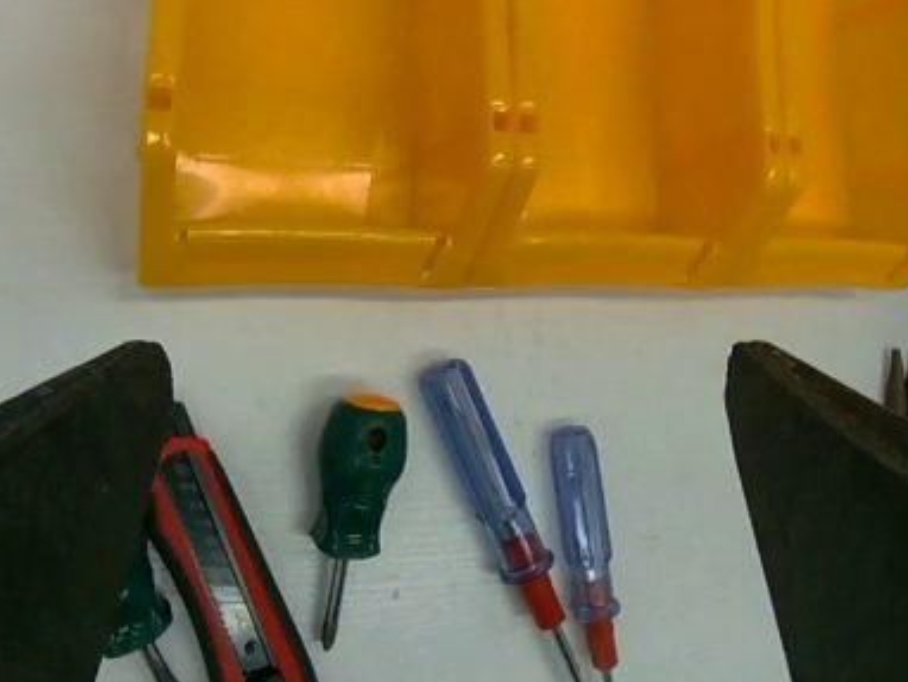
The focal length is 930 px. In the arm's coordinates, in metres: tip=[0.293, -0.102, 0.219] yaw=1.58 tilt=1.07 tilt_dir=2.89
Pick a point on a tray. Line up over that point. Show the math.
Tray: at (500, 115)
Where the gripper would land: (227, 369)
Offset right in the picture ≈ 0.077 m
Offset up in the picture ≈ 0.085 m
Picture right, in the arm's axes = (cos(yaw), sin(yaw)) = (cos(1.58), sin(1.58)) = (-0.009, 1.000)
Picture up, in the arm's axes = (-sin(yaw), cos(yaw)) = (-1.000, -0.009)
Move = offset right × picture right + offset up × picture up = 0.077 × (-0.009, 1.000) + 0.085 × (-1.000, -0.009) = (-0.086, 0.076) m
Goal = tip + move = (0.293, -0.102) + (-0.086, 0.076) = (0.207, -0.026) m
Distance to move = √((-0.086)² + 0.076²) = 0.115 m
Lined up already (within 0.02 m)? 0.115 ≥ 0.02, so no
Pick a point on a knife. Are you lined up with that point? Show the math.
Knife: at (229, 614)
Where the gripper would land: (227, 369)
Offset right in the picture ≈ 0.000 m
Offset up in the picture ≈ -0.087 m
Picture right, in the arm's axes = (cos(yaw), sin(yaw)) = (cos(1.58), sin(1.58)) = (-0.009, 1.000)
Picture up, in the arm's axes = (-sin(yaw), cos(yaw)) = (-1.000, -0.009)
Move = offset right × picture right + offset up × picture up = 0.000 × (-0.009, 1.000) + (-0.087) × (-1.000, -0.009) = (0.087, 0.001) m
Goal = tip + move = (0.293, -0.102) + (0.087, 0.001) = (0.380, -0.101) m
Distance to move = √(0.087² + 0.001²) = 0.087 m
Lined up (within 0.02 m)? 0.087 ≥ 0.02, so no
